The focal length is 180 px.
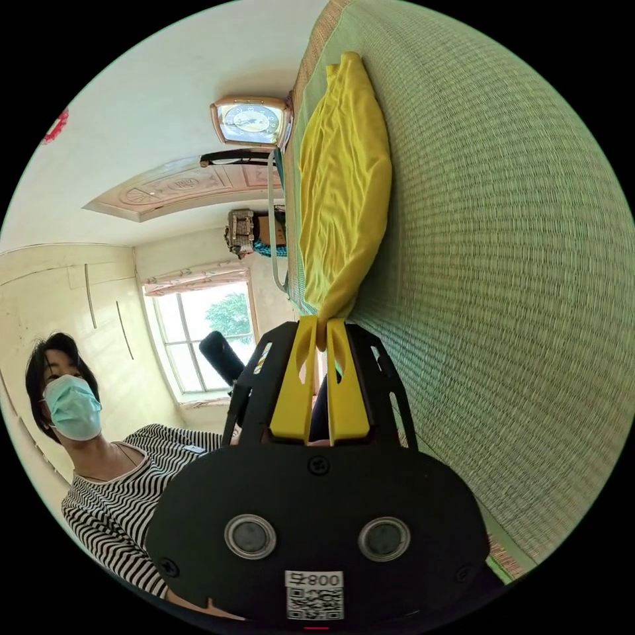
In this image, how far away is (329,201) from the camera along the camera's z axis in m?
0.298

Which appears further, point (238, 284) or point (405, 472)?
point (238, 284)

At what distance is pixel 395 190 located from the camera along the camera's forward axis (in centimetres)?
15.4

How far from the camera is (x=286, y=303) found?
341.5cm

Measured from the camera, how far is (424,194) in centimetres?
11.9

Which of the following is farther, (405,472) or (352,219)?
(352,219)

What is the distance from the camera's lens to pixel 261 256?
3.032 metres

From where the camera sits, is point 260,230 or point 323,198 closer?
point 323,198

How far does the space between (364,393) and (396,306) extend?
136mm

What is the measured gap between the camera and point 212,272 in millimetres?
2838

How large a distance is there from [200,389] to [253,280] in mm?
3080

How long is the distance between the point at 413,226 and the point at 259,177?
6.668 feet

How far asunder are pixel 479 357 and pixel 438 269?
0.072 metres

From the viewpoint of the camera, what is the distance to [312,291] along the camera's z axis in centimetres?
43.3

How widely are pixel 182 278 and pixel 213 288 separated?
2.048 feet

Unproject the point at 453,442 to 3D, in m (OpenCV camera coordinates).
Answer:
(0.108, 0.096, 0.107)

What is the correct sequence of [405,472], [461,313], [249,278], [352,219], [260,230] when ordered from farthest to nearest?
[249,278] → [260,230] → [352,219] → [461,313] → [405,472]

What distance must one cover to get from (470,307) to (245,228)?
259.1 cm

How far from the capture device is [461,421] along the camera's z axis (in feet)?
0.341

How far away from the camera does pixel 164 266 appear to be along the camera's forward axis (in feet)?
8.527

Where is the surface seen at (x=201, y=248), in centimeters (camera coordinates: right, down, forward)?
(-207.4, -130.8, 268.9)

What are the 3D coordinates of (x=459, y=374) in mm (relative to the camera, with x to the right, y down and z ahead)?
(102, 37, 110)

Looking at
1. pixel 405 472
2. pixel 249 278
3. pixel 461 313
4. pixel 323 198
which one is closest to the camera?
pixel 405 472
